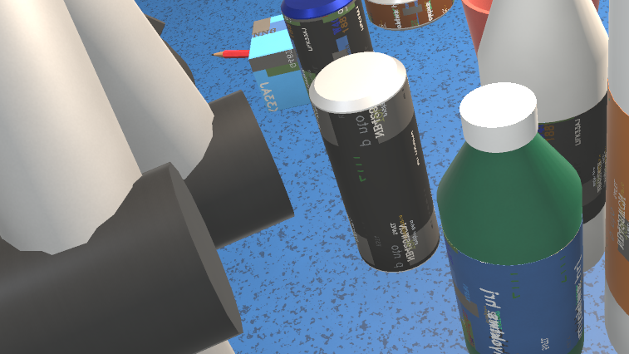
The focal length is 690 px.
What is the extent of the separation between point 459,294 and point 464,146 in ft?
0.28

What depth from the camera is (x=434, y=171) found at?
495mm

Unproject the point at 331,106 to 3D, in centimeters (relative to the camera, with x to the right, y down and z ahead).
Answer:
(0.9, -3.6, 35.4)

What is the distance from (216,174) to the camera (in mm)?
313

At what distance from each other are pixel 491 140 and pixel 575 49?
70 millimetres

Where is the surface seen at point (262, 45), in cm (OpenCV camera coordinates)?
(-4.4, -11.2, 58.2)

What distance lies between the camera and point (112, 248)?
0.22 m

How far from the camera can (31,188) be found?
222 millimetres

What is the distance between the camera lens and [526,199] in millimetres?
284

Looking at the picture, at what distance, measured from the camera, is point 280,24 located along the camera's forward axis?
602 mm

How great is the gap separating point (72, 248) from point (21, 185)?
1.03 inches

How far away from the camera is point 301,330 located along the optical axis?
419 millimetres

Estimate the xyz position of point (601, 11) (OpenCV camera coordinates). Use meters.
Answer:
(0.244, -0.141, 0.591)

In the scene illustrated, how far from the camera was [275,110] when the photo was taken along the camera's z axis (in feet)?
1.99

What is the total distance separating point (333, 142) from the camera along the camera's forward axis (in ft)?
1.22

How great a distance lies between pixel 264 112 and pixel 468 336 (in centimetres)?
31.1
